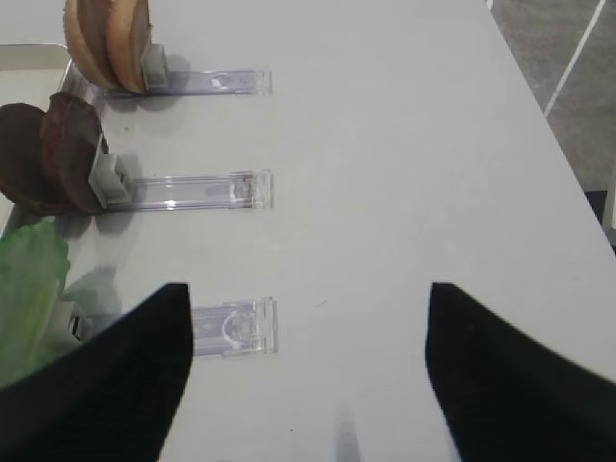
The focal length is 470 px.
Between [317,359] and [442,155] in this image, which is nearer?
[317,359]

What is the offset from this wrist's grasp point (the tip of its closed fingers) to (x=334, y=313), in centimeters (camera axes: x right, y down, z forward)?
(1.8, 4.5, 21.8)

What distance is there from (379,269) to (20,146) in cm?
28.1

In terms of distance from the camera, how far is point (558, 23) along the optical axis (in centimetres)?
195.1

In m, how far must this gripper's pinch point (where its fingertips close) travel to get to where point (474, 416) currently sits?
0.046

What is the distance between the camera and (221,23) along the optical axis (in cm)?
55.5

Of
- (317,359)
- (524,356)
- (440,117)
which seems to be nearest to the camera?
(524,356)

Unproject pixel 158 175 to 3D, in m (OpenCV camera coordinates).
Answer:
(-0.135, -0.036, 0.416)

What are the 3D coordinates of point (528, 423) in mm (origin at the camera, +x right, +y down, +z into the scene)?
(33, 31, 71)

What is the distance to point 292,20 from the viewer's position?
561 millimetres

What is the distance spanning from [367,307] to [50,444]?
29.7 cm

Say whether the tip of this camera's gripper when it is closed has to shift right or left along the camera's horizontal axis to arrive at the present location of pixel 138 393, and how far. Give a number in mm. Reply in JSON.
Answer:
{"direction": "left", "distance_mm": 31}

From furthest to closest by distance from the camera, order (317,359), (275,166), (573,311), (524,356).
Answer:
1. (275,166)
2. (573,311)
3. (317,359)
4. (524,356)

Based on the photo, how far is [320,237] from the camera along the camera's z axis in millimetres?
379

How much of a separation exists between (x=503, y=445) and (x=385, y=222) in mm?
312

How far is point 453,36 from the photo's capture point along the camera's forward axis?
545 millimetres

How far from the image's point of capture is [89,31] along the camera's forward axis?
402 millimetres

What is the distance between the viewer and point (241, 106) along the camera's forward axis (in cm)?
47.1

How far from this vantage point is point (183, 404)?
0.303 metres

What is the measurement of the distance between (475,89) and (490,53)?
6.9 cm

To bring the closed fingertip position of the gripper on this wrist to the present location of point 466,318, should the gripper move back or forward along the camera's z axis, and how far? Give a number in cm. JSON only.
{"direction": "back", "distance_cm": 2.6}

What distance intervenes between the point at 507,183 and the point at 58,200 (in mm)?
367

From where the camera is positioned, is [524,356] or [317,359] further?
[317,359]

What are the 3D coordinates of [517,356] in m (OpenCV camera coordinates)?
(0.036, 0.024, 0.082)

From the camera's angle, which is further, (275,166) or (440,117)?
(440,117)

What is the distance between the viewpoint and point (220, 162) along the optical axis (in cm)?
42.7

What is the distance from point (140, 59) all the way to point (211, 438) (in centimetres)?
33.6
